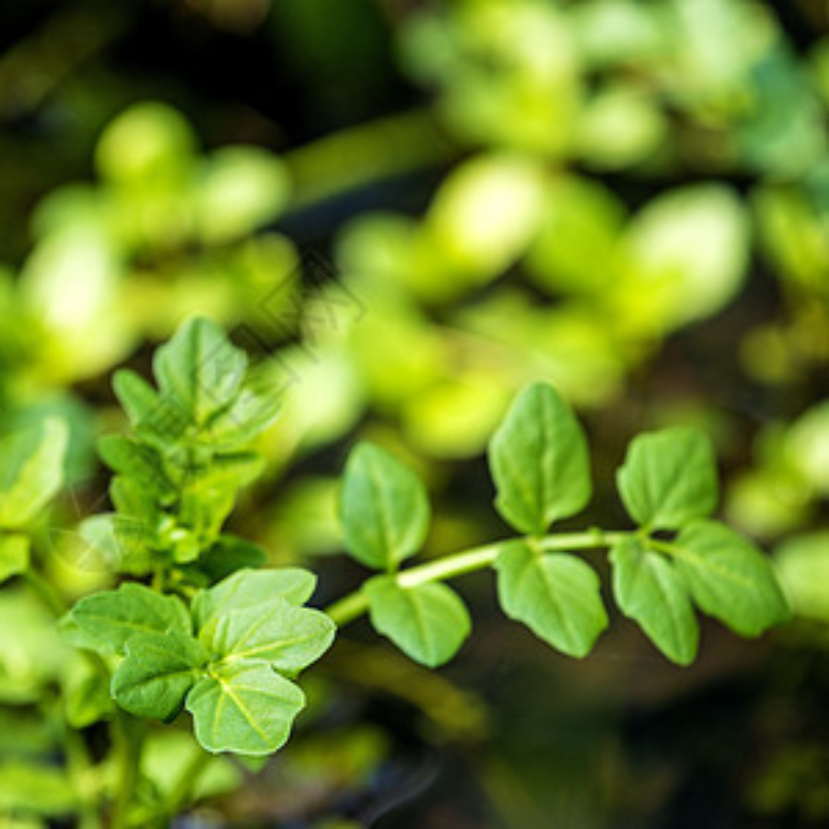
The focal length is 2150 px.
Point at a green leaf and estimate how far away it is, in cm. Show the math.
Location: (540, 462)
Edges: (537, 534), (540, 385)
Span in the image = sqrt((540 - 537)**2 + (534 - 385)**2) = 149 px
Physical span ~ 1.9 cm
Depth = focal length * physical span / span in the image = 2150 * 1.9 / 149 = 27.4 cm
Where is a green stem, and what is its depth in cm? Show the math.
Location: (468, 565)
Edges: (330, 606), (631, 534)
Span in the image = sqrt((631 - 330)**2 + (606 - 534)**2) = 309 px
Physical span ~ 3.9 cm
Depth = focal length * physical span / span in the image = 2150 * 3.9 / 309 = 27.1 cm
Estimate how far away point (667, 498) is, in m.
0.276
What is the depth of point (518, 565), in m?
0.268
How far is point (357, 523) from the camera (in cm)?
27.8
